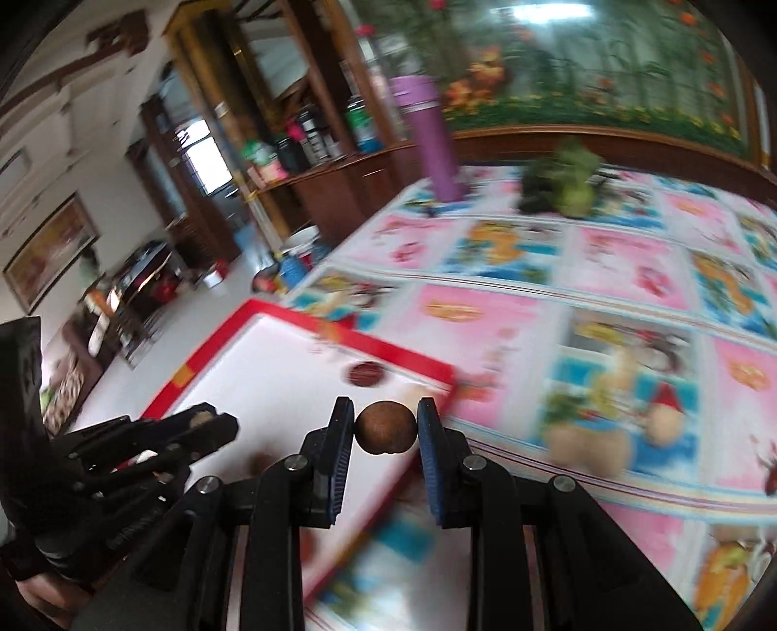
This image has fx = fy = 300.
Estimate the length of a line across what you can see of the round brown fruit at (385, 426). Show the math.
Real span ≈ 2.2 cm
Edges: (384, 400), (387, 454)
Apparent span = √((387 - 384)² + (454 - 400)²) = 54 px
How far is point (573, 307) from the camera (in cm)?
21.4
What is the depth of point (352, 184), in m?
1.344
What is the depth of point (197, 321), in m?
2.354
